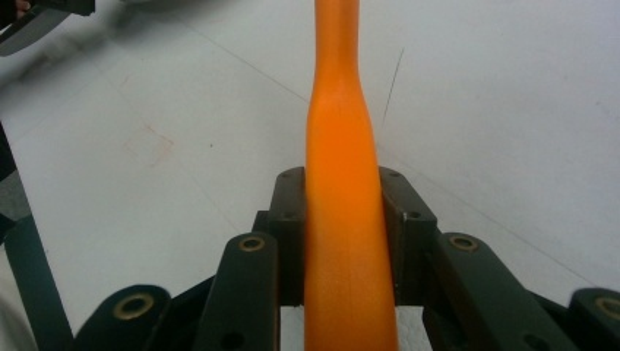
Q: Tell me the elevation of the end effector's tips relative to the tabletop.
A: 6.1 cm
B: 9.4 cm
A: A
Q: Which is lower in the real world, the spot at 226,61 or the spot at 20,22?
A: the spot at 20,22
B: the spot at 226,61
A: B
